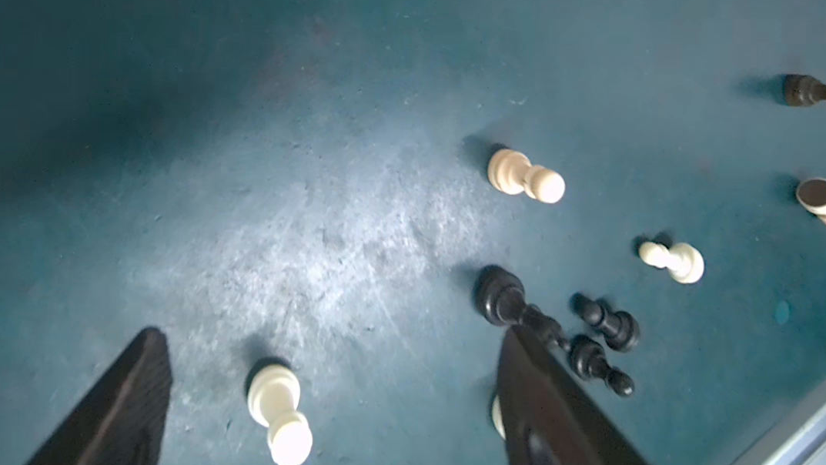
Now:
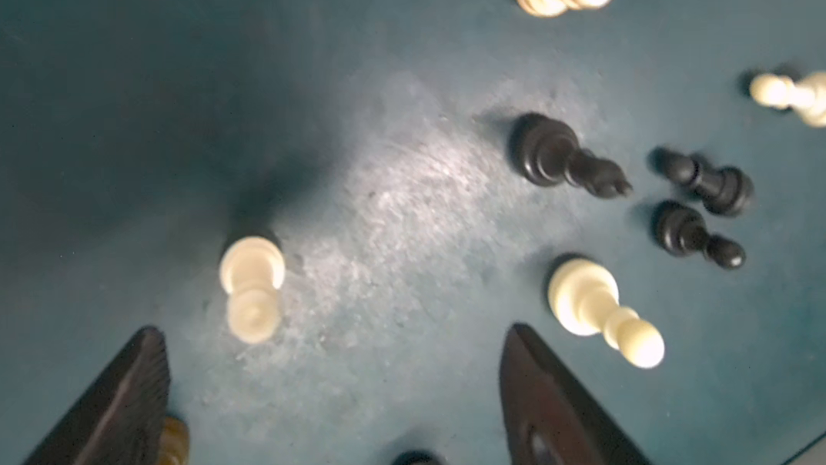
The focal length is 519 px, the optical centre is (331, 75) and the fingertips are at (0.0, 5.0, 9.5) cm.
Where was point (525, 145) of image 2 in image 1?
[488, 293]
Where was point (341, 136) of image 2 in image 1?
[351, 281]
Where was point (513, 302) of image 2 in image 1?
[467, 416]
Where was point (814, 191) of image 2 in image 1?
[676, 328]
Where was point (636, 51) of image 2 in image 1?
[566, 221]
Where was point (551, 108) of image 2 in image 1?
[506, 262]
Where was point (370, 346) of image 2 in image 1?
[356, 456]
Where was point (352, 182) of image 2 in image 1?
[356, 318]
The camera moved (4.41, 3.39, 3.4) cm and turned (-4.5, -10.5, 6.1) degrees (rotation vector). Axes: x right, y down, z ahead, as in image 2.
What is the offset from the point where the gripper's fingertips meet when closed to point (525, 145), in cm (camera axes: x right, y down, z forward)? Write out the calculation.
In image 1: (488, 293)
Lens distortion: small, but non-square pixels can throw off triangulation
Depth by eye ≈ 14.9 cm
Right of the camera = (x - centre x) * depth / focal length = (525 - 331) * 14.9 / 519 = 5.6 cm
Down from the camera = (y - centre y) * depth / focal length = (145 - 75) * 14.9 / 519 = 2.0 cm
From the fingertips = (right, down, depth) - fingertips = (5.6, 2.0, 14.9) - (0.0, 5.0, 9.5) = (5.6, -3.0, 5.4) cm
Between the fingers? no
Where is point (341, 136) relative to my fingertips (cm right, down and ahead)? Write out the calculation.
In image 1: (351, 281)
Lens distortion: small
Corrected for the turn = (351, 281) rotated by (4.5, 10.5, -6.1) degrees = (466, 232)
Shift in x = 466 - 341 = 125 px
Pixels from centre = 466 - 331 = 135 px
Depth = (focal length * move right - pixels from centre * move ahead) / shift = (519 * 4.41 - 135 * 3.4) / 125 = (2288.79 - 459) / 125 = 1829.79 / 125 = 14.6 cm
Right of the camera = (x - centre x) * depth / focal length = (341 - 331) * 14.6 / 519 = 0.3 cm
Down from the camera = (y - centre y) * depth / focal length = (136 - 75) * 14.6 / 519 = 1.7 cm
From the fingertips = (right, down, depth) - fingertips = (0.3, 1.7, 14.6) - (0.0, 5.0, 9.5) = (0.3, -3.3, 5.1) cm
Between the fingers? no
